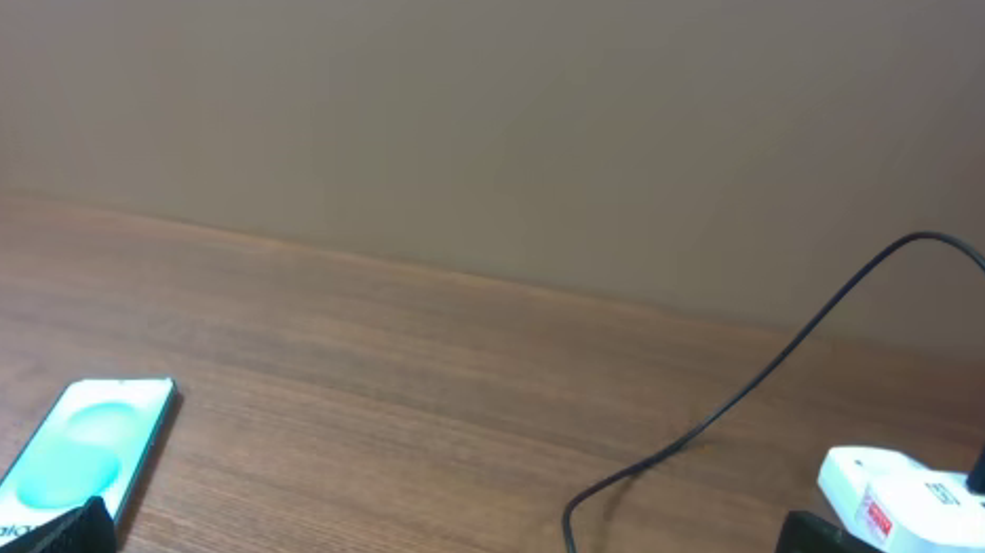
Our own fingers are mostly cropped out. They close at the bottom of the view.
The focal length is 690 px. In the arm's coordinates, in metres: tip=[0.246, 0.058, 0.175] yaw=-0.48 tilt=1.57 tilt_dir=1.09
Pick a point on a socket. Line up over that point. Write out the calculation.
Socket: pixel (937, 511)
Where the gripper would land: below the picture
Error right in the picture: about 0.227 m
Error up in the picture: about 0.163 m
Picture right, in the arm's axes = (cos(yaw), sin(yaw)) = (cos(-0.48), sin(-0.48)) = (0.887, -0.462)
Picture up, in the arm's axes = (-sin(yaw), cos(yaw)) = (0.462, 0.887)
Move = error right * picture right + error up * picture up = 0.227 * (0.887, -0.462) + 0.163 * (0.462, 0.887) = (0.277, 0.040) m
New position = tip + move = (0.246, 0.058) + (0.277, 0.040) = (0.523, 0.098) m
Distance to move = sqrt(0.277^2 + 0.040^2) = 0.280 m
Already lined up (within 0.02 m)? 0.280 >= 0.02, so no
